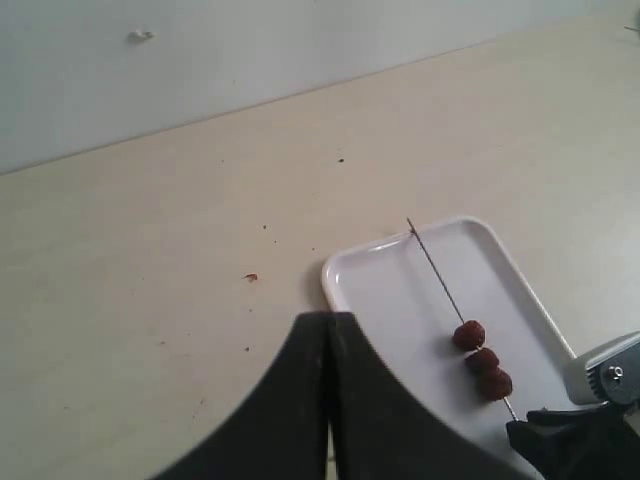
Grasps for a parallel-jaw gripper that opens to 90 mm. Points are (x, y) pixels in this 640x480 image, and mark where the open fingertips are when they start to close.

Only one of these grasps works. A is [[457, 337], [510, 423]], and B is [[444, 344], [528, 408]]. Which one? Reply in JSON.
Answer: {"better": "B", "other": "blocked"}

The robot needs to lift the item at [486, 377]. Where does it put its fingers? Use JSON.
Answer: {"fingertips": [[463, 385], [507, 368]]}

